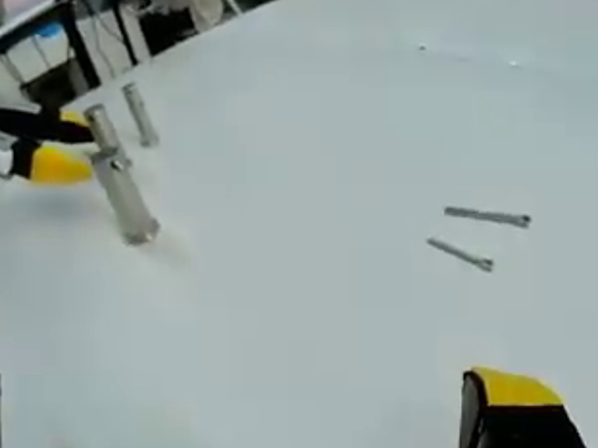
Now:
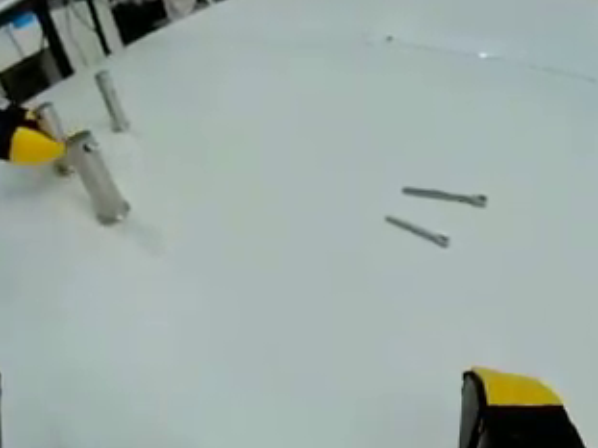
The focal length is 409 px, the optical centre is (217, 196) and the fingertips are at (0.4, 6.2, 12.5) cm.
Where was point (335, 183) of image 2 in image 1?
[371, 202]
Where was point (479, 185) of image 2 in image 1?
[520, 204]
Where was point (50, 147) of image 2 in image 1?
[74, 164]
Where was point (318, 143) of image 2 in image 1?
[351, 158]
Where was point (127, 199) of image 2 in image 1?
[156, 217]
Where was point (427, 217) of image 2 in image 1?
[470, 239]
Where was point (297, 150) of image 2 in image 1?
[330, 167]
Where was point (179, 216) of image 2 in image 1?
[209, 235]
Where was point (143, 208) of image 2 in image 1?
[168, 225]
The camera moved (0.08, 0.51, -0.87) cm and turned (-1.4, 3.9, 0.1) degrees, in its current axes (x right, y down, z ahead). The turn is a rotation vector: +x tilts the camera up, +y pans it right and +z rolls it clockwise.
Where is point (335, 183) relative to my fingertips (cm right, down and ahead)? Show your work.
Match in image 1: (371, 202)
Lens distortion: small
Without the rotation = (371, 202) rotated by (1.4, -3.9, -0.1) degrees = (340, 192)
Parallax in y = 192 - 183 = 9 px, too small to triangulate
Estimated depth ≈ 25.0 cm
Right of the camera ≈ 7.4 cm
Down from the camera ≈ -0.8 cm
From the fingertips = (right, down, depth) - fingertips = (7.4, -0.8, 25.0) - (0.4, 6.2, 12.5) = (7.0, -7.0, 12.5) cm
Between the fingers? no
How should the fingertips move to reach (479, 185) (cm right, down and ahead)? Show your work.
Match in image 1: (520, 204)
Lens distortion: too large to triangulate
Estimated depth ≈ 21.3 cm
Right of the camera ≈ 16.0 cm
Down from the camera ≈ -0.7 cm
From the fingertips = (right, down, depth) - fingertips = (16.0, -0.7, 21.3) - (0.4, 6.2, 12.5) = (15.6, -6.9, 8.8) cm
Between the fingers? no
